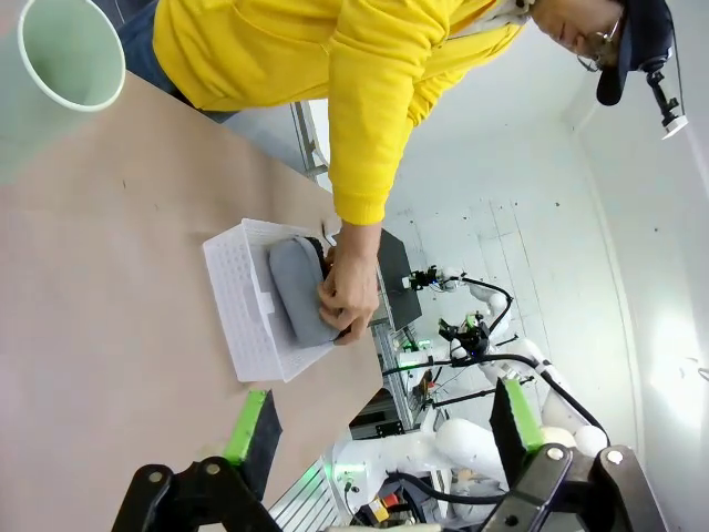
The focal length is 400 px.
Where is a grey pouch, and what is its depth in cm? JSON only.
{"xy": [296, 259], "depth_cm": 65.7}
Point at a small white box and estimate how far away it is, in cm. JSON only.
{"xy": [264, 349], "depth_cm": 49.4}
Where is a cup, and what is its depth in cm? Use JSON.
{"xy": [62, 61], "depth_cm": 19.7}
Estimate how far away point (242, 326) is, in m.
0.50
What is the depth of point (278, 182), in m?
0.82
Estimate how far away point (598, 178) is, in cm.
297.5
